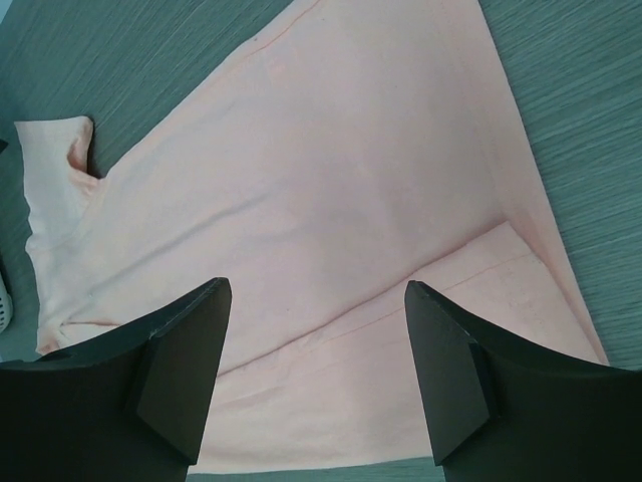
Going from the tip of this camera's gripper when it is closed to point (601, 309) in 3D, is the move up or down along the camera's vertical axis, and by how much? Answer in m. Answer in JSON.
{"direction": "down", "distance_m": 0.020}

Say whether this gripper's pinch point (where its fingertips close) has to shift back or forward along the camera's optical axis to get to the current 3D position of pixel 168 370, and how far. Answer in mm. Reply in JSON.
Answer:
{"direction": "back", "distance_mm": 58}

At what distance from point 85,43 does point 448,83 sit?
0.394 metres

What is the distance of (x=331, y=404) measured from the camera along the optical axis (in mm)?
322

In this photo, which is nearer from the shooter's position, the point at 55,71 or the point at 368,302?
the point at 368,302

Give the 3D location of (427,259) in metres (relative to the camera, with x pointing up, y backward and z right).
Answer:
(-0.013, -0.258, 0.069)

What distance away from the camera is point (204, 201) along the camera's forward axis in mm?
360

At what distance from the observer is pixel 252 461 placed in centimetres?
38.6

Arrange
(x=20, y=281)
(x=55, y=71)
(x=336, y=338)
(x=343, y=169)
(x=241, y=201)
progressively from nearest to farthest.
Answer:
(x=343, y=169) < (x=336, y=338) < (x=241, y=201) < (x=55, y=71) < (x=20, y=281)

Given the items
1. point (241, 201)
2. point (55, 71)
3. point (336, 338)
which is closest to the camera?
point (336, 338)

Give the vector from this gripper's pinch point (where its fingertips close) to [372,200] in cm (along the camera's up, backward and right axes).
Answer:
(4.6, -12.3, 3.7)

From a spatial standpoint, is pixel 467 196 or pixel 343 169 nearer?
pixel 467 196

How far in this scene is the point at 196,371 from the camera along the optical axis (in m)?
0.111

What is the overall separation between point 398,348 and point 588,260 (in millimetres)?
132

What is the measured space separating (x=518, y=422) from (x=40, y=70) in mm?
603

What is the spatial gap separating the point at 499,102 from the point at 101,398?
0.233m

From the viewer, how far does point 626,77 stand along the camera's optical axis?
0.191m

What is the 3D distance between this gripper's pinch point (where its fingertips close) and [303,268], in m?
0.164

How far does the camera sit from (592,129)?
0.660 ft

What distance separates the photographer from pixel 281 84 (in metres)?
0.295

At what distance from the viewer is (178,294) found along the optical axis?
403 millimetres

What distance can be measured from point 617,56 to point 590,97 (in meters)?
0.020

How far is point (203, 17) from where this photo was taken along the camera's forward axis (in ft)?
1.065

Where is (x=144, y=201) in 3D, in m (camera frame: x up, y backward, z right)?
(0.041, -0.407, -0.185)

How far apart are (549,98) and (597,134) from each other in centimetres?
3.0

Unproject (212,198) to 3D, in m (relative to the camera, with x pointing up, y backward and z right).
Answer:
(0.038, -0.353, -0.099)

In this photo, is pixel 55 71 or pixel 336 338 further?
pixel 55 71
